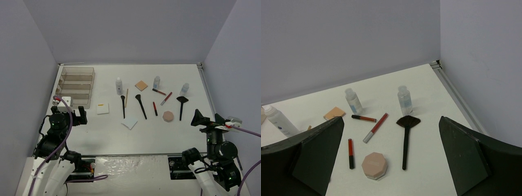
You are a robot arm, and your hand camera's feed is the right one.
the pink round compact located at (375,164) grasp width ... 64 mm
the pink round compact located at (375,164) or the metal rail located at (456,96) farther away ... The metal rail
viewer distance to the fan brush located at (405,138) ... 484 mm
